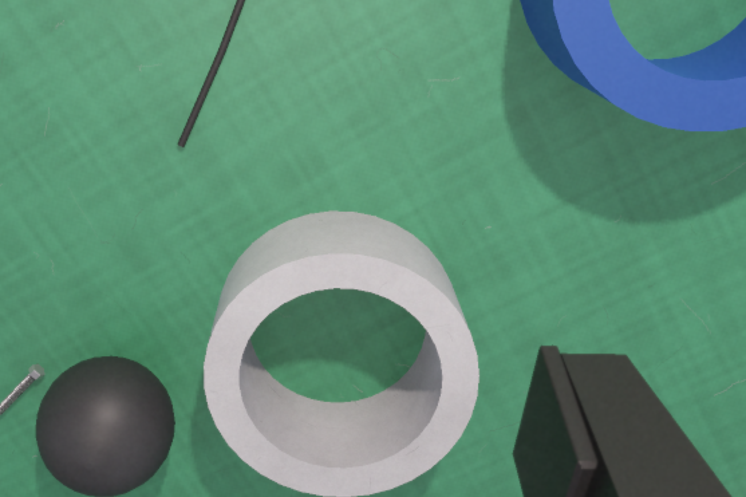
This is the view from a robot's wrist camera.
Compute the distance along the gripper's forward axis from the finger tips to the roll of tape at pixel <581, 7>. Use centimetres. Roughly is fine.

about 20 centimetres

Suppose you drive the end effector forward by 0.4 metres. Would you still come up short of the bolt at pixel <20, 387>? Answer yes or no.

no

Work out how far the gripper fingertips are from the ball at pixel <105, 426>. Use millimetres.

about 247 millimetres

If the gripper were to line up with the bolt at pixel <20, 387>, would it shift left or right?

left

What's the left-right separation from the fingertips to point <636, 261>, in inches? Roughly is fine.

right by 6 inches

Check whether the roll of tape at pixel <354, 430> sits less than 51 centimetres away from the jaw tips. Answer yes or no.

yes

